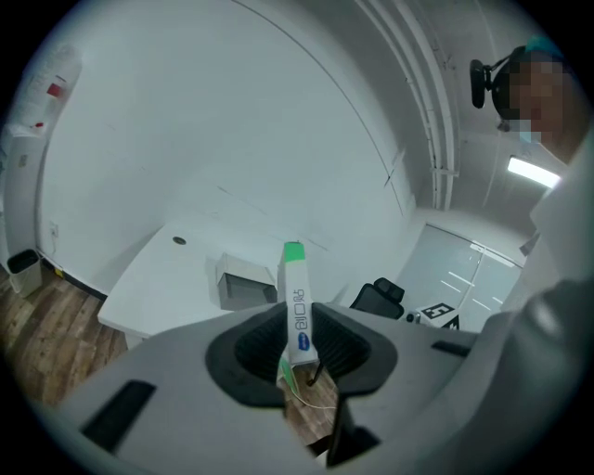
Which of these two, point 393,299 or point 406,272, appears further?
point 406,272

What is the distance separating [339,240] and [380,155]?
0.974 m

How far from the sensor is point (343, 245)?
1.340 meters

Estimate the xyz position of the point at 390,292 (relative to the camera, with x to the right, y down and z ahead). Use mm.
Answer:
(976, 599, 1272)

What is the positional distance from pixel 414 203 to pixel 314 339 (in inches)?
112.90

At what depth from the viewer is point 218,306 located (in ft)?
1.256

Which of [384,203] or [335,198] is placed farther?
[384,203]

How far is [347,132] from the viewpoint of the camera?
2.970 feet

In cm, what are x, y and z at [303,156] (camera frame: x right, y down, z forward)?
(2.9, -51.2, 81.7)

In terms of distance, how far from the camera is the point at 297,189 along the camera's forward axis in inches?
34.83

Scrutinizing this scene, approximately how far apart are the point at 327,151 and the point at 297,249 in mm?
990

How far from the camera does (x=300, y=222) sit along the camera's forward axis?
98.7 centimetres

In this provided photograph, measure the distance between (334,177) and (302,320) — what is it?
106.7 centimetres

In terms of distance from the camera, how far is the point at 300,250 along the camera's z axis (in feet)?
0.447

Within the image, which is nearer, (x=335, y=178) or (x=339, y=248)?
(x=335, y=178)

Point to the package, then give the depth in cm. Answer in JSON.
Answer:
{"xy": [297, 306], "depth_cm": 11.1}

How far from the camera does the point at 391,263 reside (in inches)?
83.64

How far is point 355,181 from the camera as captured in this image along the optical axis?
112.1 cm
